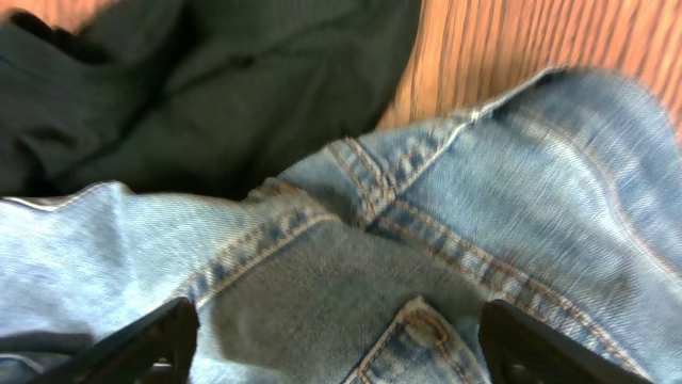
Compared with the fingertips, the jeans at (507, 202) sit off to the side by 5.4 centimeters right.
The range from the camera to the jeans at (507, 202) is 10.9 centimeters.
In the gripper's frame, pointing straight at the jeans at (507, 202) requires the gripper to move up.
